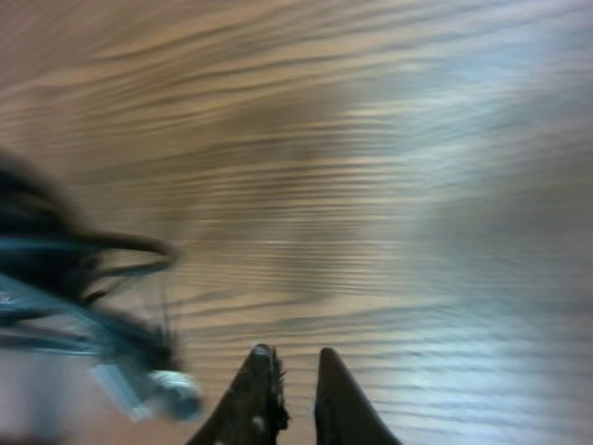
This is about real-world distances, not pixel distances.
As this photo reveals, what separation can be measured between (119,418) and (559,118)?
38.4 cm

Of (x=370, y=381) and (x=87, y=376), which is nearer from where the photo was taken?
(x=370, y=381)

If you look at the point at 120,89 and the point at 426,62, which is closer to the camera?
the point at 426,62

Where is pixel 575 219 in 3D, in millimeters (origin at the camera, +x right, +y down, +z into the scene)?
(115, -1, 162)

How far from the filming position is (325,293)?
0.22 meters

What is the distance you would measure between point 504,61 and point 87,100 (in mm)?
247

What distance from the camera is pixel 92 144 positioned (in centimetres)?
27.3

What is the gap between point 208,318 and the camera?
0.27 m

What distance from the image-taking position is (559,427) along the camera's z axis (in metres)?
0.19

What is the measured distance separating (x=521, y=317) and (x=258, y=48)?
18.1 cm

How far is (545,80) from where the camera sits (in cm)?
15.4

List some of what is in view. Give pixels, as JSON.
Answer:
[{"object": "cables", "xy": [25, 278]}]

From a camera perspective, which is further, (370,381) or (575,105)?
(370,381)

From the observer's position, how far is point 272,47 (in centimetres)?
20.0

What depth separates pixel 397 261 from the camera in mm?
201

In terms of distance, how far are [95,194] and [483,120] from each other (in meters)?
0.25

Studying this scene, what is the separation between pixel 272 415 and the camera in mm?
65

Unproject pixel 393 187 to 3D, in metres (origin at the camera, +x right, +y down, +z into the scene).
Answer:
(0.047, -0.017, 0.192)
